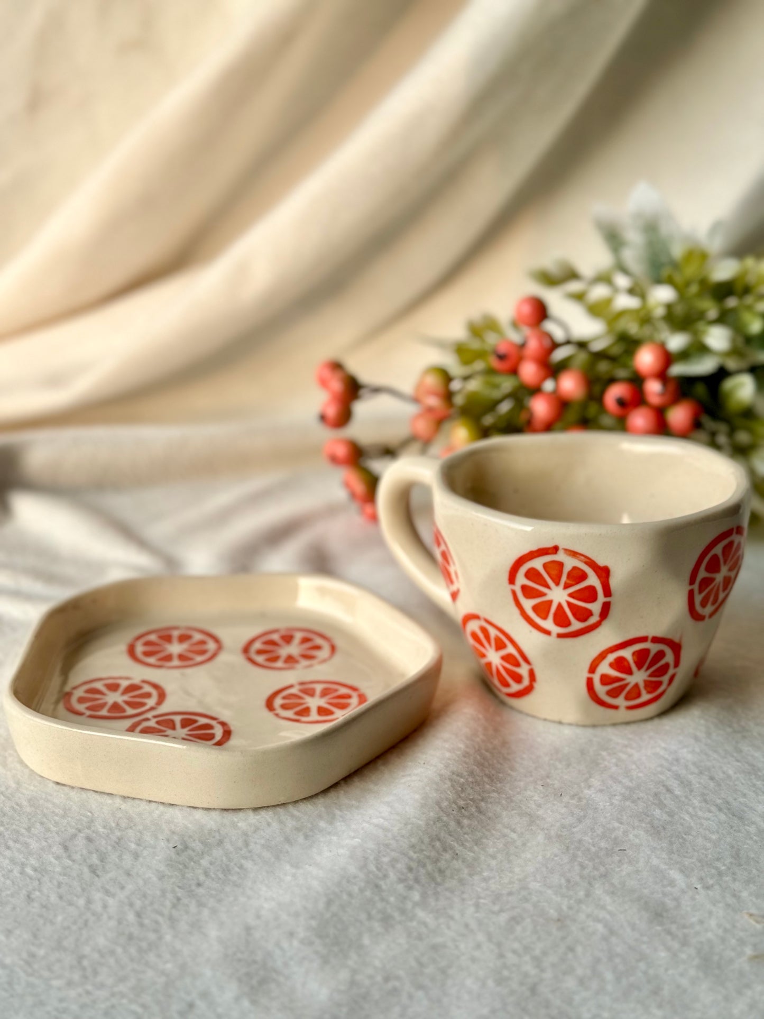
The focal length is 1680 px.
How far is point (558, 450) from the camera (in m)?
0.567
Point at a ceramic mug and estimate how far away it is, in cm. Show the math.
Position in the image: (577, 563)
Opposite edges: (381, 521), (726, 597)
Size in the image = sqrt((726 - 381)^2 + (597 - 521)^2) = 353 px
True size: about 10.7 cm
Depth = focal length * true size / size in the image = 1680 * 10.7 / 353 = 50.9 cm
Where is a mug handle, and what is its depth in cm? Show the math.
Position in the image: (405, 528)
Opposite edges: (397, 460), (448, 614)
Size in the image = sqrt((448 - 397)^2 + (614 - 460)^2) = 162 px
True size: about 5.5 cm
Depth = focal length * true size / size in the image = 1680 * 5.5 / 162 = 57.0 cm
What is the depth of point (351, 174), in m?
0.798
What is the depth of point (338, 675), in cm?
54.8
